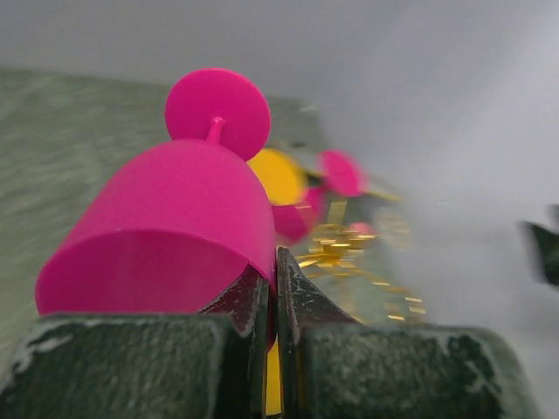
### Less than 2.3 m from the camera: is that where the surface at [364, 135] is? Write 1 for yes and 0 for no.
1

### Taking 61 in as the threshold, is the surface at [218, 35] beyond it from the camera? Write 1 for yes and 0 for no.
0

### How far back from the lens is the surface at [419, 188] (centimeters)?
85 cm

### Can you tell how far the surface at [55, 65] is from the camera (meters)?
0.65 m

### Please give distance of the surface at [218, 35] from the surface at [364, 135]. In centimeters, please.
47 cm

